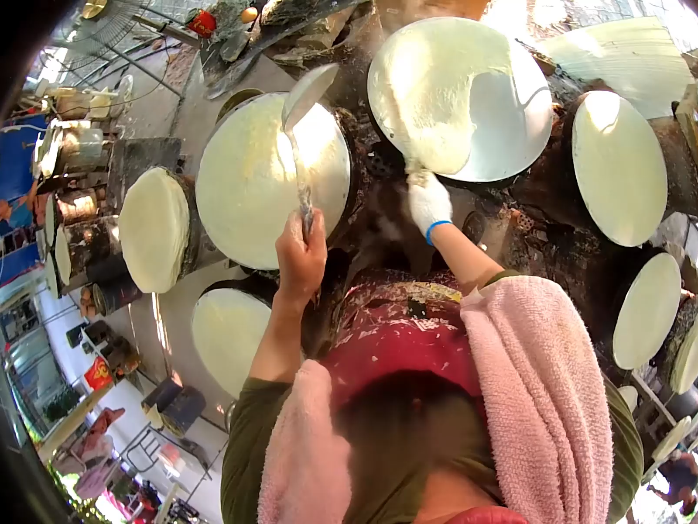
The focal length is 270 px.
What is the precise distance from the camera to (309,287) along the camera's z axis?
0.334 metres

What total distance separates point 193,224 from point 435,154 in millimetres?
663

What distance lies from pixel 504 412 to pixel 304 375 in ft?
0.555

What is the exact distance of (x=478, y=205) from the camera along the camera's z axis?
1.179 m

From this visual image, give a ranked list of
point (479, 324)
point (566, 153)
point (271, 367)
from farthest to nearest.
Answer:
point (566, 153)
point (271, 367)
point (479, 324)

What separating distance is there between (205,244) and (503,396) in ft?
2.824

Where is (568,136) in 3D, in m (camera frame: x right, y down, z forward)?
(0.464, -0.290, 0.392)

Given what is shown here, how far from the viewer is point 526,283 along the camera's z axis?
257 millimetres

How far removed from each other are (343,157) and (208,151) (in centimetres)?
33.6

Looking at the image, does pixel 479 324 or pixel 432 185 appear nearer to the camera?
pixel 479 324

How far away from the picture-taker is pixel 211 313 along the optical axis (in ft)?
2.148

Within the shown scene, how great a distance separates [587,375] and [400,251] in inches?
44.25

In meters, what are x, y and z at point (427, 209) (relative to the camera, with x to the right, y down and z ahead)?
(0.125, -0.086, 0.413)

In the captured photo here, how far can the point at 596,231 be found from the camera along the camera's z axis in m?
0.422

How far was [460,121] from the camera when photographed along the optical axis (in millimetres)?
420

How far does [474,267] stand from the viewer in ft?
1.199

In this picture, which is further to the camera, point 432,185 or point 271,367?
point 432,185

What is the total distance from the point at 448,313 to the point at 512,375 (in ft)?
0.786

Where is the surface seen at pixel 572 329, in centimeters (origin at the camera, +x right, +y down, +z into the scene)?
(20.5, 6.0, 17.9)

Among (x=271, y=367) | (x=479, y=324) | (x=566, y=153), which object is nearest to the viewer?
(x=479, y=324)

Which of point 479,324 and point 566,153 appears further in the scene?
point 566,153

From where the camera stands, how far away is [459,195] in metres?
1.161

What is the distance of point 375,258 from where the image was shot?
131.7 centimetres
